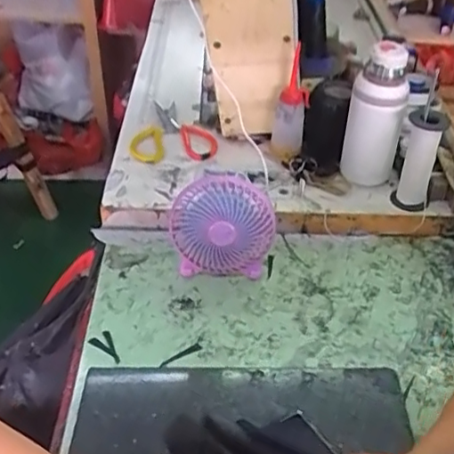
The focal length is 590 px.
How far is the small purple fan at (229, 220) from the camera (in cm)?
77.9
